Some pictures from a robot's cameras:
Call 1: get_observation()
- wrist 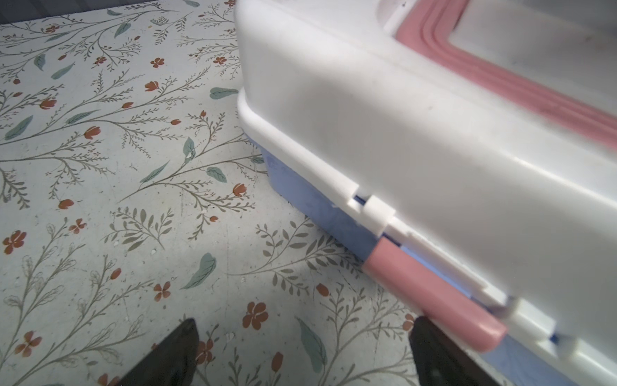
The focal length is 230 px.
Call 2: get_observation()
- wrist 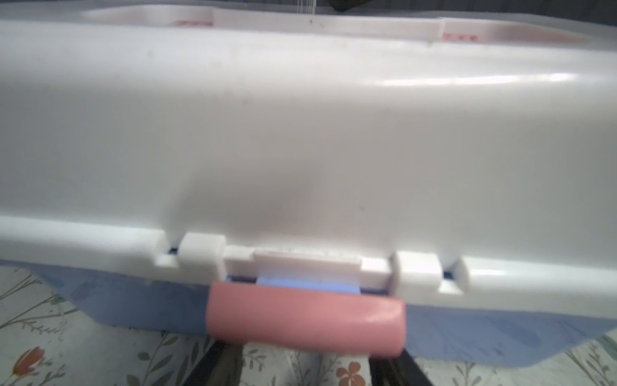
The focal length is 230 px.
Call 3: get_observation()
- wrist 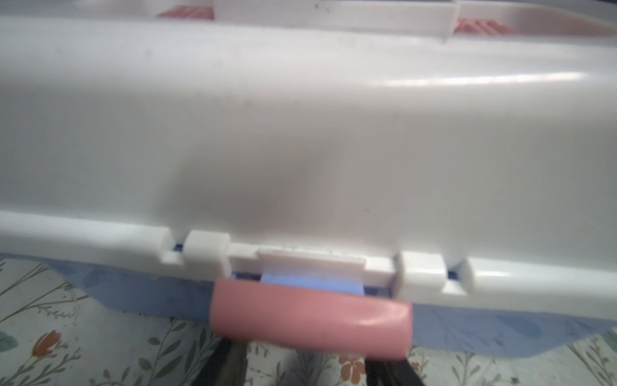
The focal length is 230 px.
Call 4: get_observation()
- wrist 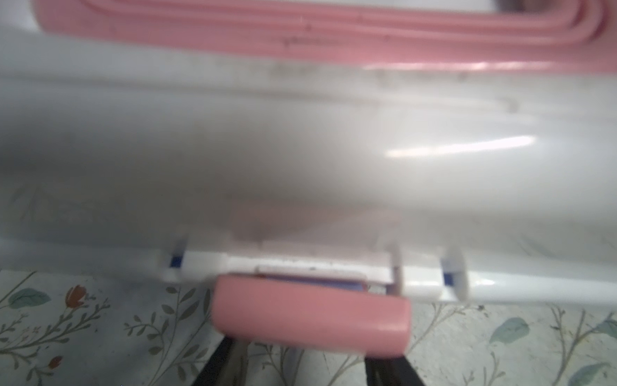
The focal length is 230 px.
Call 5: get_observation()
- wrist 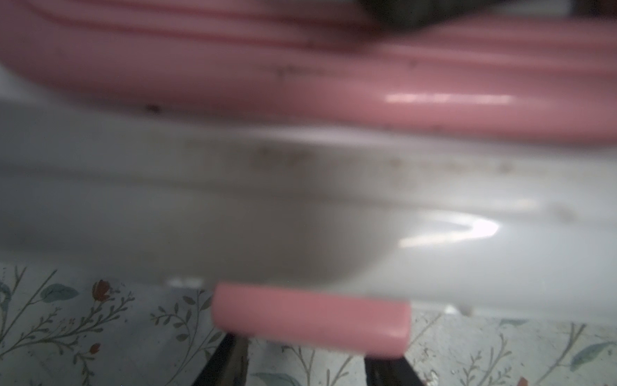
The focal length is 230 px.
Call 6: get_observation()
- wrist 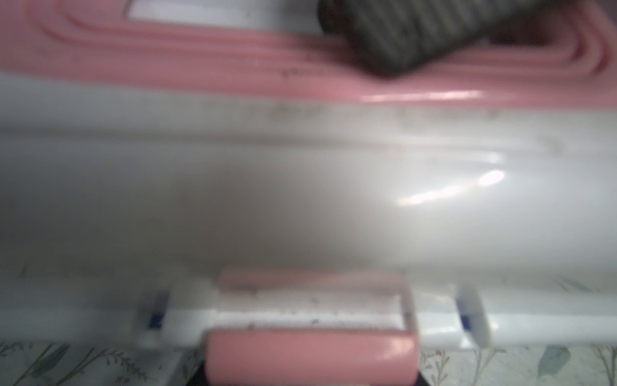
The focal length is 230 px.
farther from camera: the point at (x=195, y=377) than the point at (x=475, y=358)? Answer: No.
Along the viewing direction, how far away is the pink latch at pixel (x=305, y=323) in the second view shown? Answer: Estimated at 2.2 inches.
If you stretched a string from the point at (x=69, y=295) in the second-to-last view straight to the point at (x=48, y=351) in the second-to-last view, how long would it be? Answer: I get 1.2 inches.
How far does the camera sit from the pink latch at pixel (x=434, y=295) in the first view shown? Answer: Roughly 3.4 inches from the viewpoint.
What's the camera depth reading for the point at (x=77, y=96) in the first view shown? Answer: It's 10.0 inches away.
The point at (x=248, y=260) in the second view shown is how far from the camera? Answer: 2.7 inches from the camera.
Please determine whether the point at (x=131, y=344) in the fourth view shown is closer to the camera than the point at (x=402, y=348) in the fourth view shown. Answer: No.
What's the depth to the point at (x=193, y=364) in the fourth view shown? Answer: The point at (x=193, y=364) in the fourth view shown sits about 4.9 inches away.
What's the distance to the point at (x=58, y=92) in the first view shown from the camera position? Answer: The point at (x=58, y=92) in the first view shown sits about 10.1 inches away.
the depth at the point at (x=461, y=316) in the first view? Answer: Approximately 3.3 inches.
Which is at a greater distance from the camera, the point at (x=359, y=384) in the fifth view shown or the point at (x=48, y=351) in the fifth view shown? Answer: The farther one is the point at (x=48, y=351) in the fifth view shown.
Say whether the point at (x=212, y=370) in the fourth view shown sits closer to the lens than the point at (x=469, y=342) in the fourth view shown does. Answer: Yes.
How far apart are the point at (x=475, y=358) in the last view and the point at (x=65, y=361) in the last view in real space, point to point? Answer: Somewhere around 8.4 inches.
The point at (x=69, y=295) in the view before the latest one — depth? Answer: 5.6 inches.
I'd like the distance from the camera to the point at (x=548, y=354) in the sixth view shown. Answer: Maybe 5.2 inches.
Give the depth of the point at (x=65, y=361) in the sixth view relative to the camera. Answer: I'd say 4.5 inches.
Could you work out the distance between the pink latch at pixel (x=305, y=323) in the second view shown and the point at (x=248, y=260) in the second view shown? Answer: They're about 0.9 inches apart.
